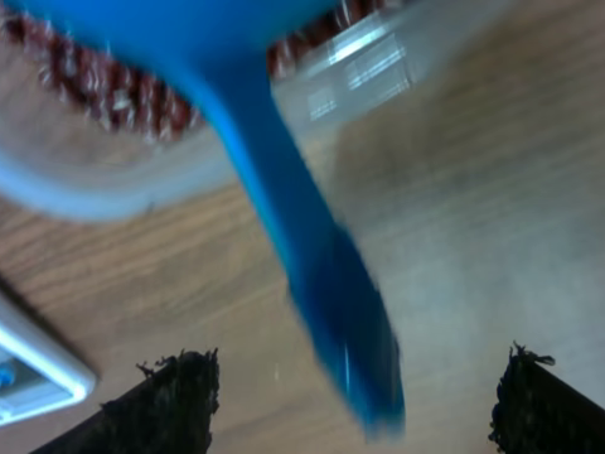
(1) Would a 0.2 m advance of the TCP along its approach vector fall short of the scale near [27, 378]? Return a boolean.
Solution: false
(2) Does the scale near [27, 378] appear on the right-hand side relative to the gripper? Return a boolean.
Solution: false
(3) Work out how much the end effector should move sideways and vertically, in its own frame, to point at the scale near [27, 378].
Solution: 0.198 m to the left, then 0.110 m down
